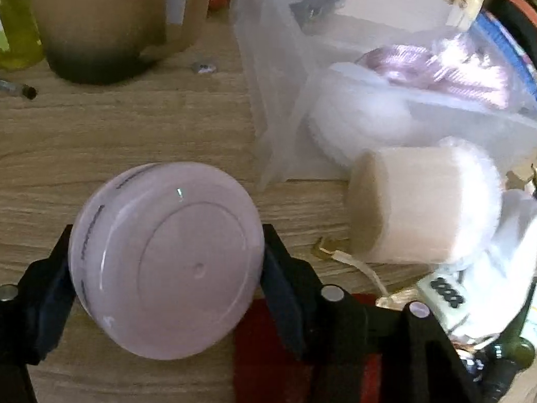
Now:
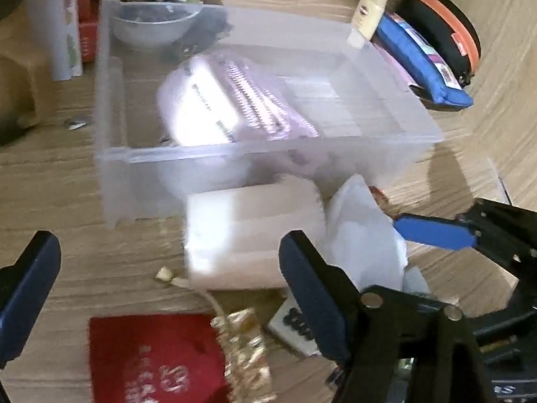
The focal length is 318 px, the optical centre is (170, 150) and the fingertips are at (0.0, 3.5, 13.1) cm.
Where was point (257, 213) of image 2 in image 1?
[446, 174]
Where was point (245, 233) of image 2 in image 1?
[439, 196]
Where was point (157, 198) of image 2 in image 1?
[314, 156]
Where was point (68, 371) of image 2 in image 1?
[198, 371]
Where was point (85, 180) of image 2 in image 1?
[226, 128]
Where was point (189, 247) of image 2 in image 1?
[385, 205]
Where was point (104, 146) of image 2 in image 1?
[309, 67]
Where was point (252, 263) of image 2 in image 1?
[442, 231]
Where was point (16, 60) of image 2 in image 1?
out of view
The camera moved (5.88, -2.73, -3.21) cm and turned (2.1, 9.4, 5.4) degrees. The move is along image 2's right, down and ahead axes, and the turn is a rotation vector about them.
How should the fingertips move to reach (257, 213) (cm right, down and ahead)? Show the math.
Same point in image 1: (446, 174)
Lens distortion: too large to triangulate
Estimated depth ≈ 14.5 cm
Right of the camera ≈ 4.1 cm
Down from the camera ≈ 3.0 cm
From the fingertips = (right, down, depth) - fingertips = (4.1, 3.0, 14.5) - (0.0, 3.5, 13.1) = (4.1, -0.5, 1.4) cm
Between the fingers? maybe
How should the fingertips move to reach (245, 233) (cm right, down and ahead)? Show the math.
Same point in image 1: (439, 196)
Lens distortion: too large to triangulate
Estimated depth ≈ 14.1 cm
Right of the camera ≈ 3.5 cm
Down from the camera ≈ 3.8 cm
From the fingertips = (right, down, depth) - fingertips = (3.5, 3.8, 14.1) - (0.0, 3.5, 13.1) = (3.5, 0.3, 1.0) cm
Between the fingers? maybe
